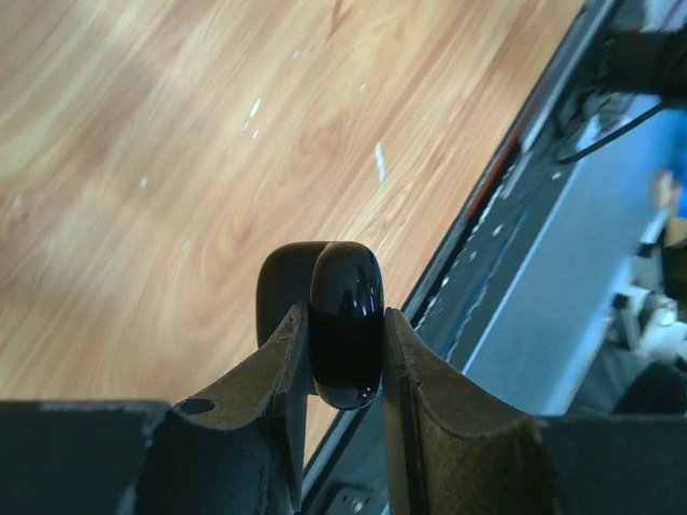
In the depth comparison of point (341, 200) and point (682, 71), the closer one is point (341, 200).
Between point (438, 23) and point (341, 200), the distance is 14.2 cm.
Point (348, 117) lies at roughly 29.5 cm from the camera.
